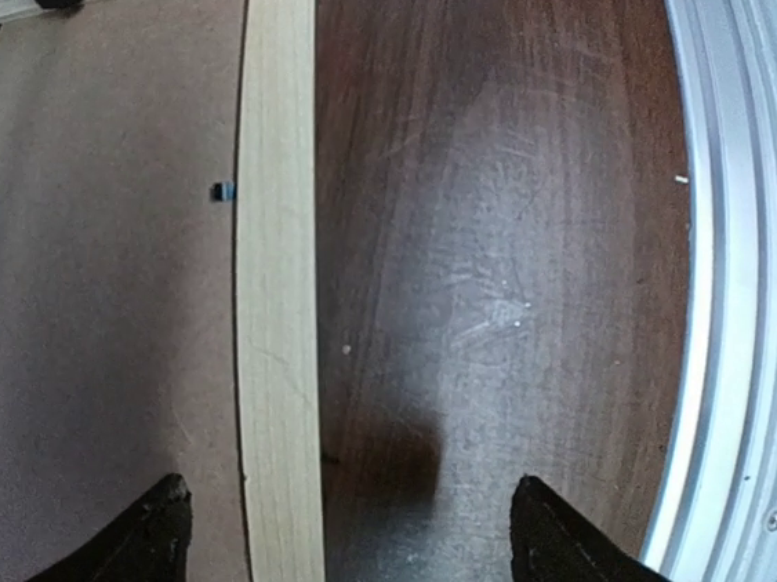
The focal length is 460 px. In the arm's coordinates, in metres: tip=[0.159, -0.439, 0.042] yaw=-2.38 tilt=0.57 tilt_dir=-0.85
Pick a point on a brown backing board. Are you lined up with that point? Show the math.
Brown backing board: pixel (64, 258)
Where the gripper would land: (348, 465)
Error right in the picture ≈ -0.078 m
Error up in the picture ≈ 0.057 m
Picture right, in the arm's axes = (cos(yaw), sin(yaw)) = (cos(-2.38), sin(-2.38)) = (-0.724, -0.690)
Picture up, in the arm's axes = (-sin(yaw), cos(yaw)) = (0.690, -0.724)
Move = error right · picture right + error up · picture up = -0.078 · (-0.724, -0.690) + 0.057 · (0.690, -0.724) = (0.096, 0.013) m
Target = tip + move = (0.159, -0.439) + (0.096, 0.013) = (0.255, -0.426) m
Length of the move = √(0.096² + 0.013²) = 0.097 m
Lined up (within 0.02 m)? 0.097 ≥ 0.02, so no
